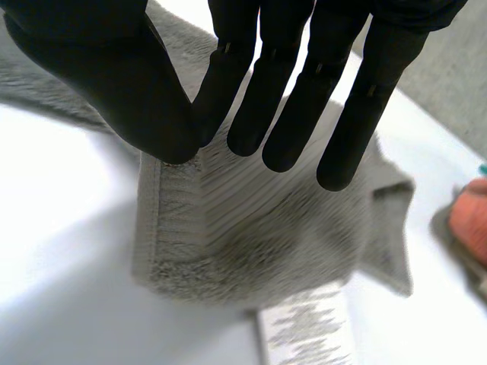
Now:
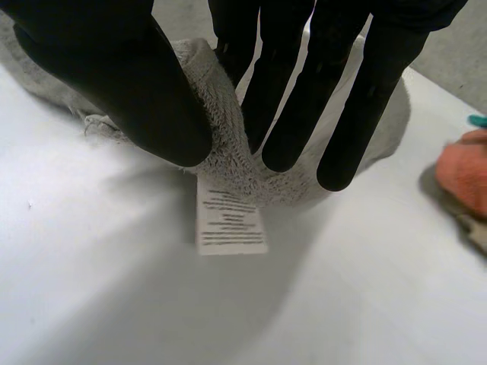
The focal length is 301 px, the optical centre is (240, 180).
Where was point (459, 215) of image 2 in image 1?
[468, 262]
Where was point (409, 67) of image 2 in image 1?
[419, 107]
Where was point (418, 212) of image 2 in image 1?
[430, 255]
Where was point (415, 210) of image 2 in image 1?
[428, 253]
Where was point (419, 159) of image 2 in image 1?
[430, 202]
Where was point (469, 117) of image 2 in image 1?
[480, 167]
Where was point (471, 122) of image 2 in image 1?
[481, 172]
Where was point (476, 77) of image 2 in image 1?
[482, 126]
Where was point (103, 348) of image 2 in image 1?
out of view
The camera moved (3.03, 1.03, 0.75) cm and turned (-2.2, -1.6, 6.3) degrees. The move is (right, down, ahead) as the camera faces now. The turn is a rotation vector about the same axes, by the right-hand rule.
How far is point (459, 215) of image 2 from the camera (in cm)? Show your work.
In image 1: (468, 262)
Lens distortion: small
With the camera's turn undone = (468, 262) rotated by (2.2, 1.6, -6.3) degrees = (487, 225)
Disparity in x = 487 - 459 = 28 px
Pixels from centre = 487 - 240 = 247 px
Depth = (focal length · move right - pixels from centre · move ahead) / disparity = (301 · 3.03 - 247 · 0.75) / 28 = (912.03 - 185.25) / 28 = 726.78 / 28 = 26.0 cm
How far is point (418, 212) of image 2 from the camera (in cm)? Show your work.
In image 1: (430, 255)
Lens distortion: small
With the camera's turn undone = (430, 255) rotated by (2.2, 1.6, -6.3) degrees = (447, 222)
Disparity in x = 447 - 418 = 29 px
Pixels from centre = 447 - 240 = 207 px
Depth = (focal length · move right - pixels from centre · move ahead) / disparity = (301 · 3.03 - 207 · 0.75) / 29 = (912.03 - 155.25) / 29 = 756.78 / 29 = 26.1 cm
